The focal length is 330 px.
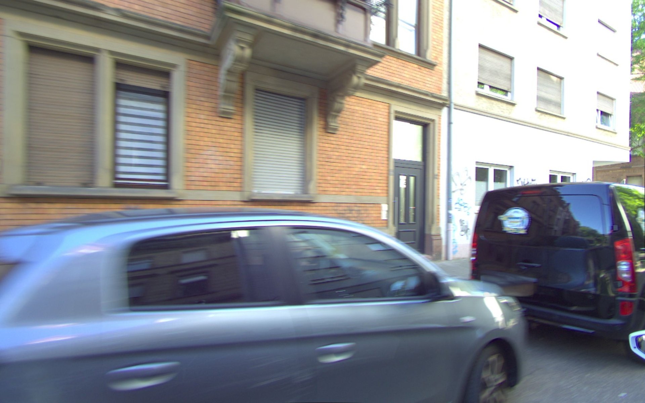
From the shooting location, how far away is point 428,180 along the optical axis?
8.29 meters

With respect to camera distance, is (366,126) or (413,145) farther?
(413,145)

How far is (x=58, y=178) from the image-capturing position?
4.72 metres

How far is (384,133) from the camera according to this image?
748 centimetres

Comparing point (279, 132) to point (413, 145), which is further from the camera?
point (413, 145)

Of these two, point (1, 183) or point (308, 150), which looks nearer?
point (1, 183)

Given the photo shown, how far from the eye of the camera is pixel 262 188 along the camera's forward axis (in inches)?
246

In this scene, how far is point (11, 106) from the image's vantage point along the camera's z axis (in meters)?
4.34

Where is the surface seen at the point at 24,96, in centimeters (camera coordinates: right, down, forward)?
(-410, -140, 450)

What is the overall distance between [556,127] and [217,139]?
11520 millimetres

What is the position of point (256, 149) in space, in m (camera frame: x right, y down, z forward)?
(-1.29, -0.98, 6.20)

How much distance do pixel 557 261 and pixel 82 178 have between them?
20.4 ft

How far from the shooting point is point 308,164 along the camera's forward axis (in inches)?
258

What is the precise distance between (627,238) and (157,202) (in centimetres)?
588

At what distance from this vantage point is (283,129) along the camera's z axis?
21.2 feet

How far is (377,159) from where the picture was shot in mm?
7402

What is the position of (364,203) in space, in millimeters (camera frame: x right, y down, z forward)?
(867, -12, 7284)

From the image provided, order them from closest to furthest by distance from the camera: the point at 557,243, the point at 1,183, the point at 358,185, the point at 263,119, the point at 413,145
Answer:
the point at 557,243 < the point at 1,183 < the point at 263,119 < the point at 358,185 < the point at 413,145

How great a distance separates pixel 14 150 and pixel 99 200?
1.14 m

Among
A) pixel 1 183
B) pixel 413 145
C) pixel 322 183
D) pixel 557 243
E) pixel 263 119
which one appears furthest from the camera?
pixel 413 145

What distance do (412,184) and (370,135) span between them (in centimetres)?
181

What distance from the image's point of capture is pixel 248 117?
5951 mm

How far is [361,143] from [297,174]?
1622 millimetres
